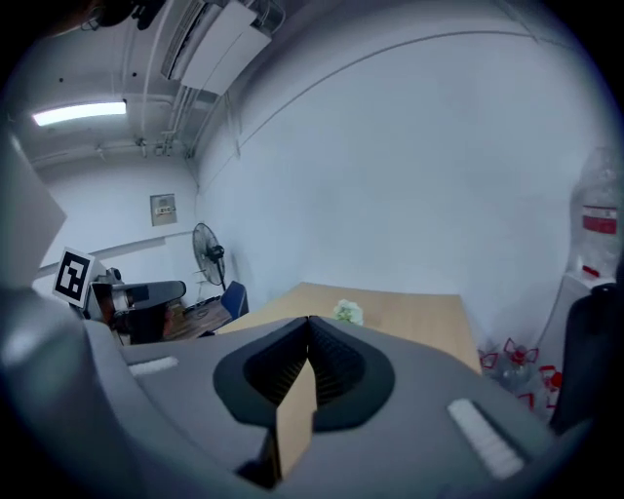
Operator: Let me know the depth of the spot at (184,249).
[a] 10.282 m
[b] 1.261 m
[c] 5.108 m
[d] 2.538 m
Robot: d
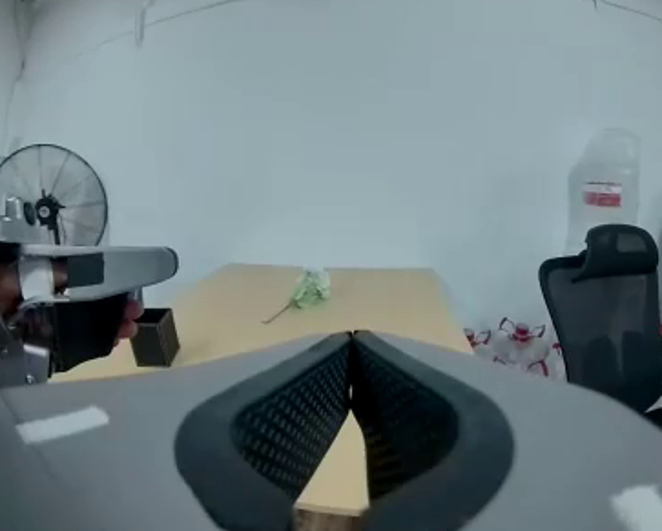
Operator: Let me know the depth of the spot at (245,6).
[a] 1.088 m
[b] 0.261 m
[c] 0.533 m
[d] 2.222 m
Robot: a
